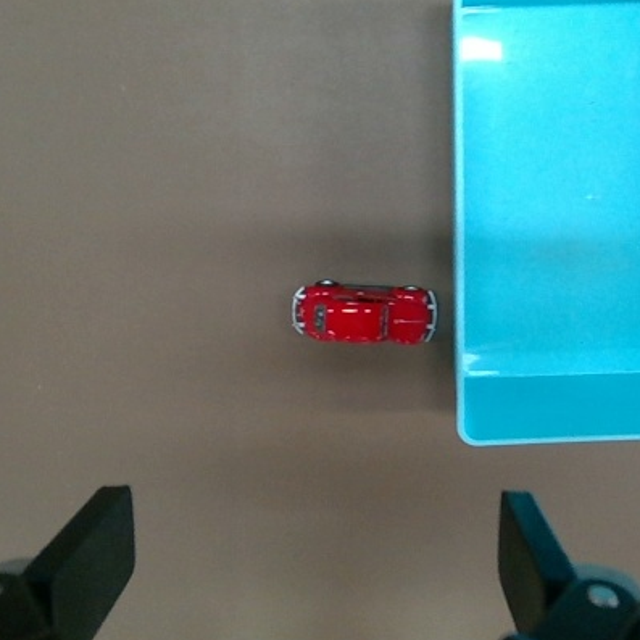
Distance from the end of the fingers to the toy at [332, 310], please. 0.321 m
